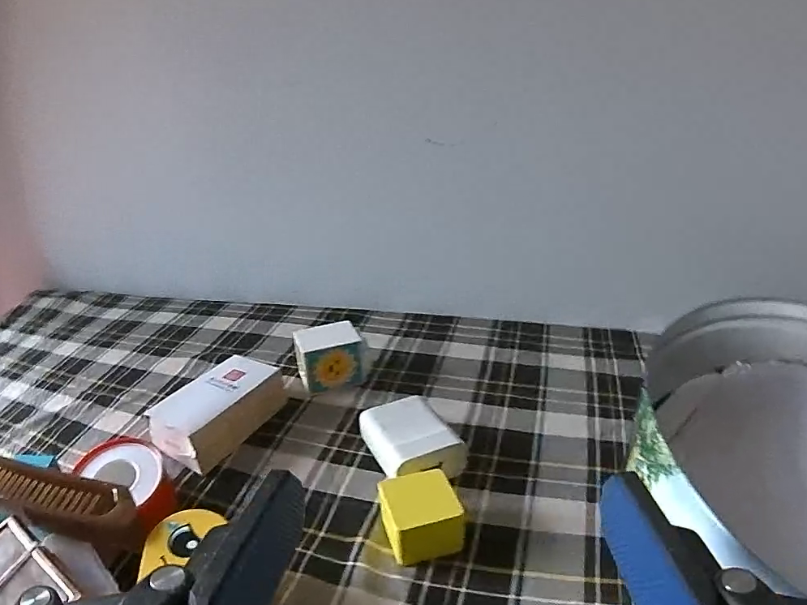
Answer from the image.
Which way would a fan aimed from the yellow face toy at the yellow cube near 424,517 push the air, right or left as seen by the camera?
right
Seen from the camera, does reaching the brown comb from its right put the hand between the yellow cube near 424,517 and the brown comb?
yes
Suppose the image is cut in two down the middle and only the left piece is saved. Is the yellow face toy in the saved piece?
yes
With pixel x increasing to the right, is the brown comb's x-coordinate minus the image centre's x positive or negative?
negative
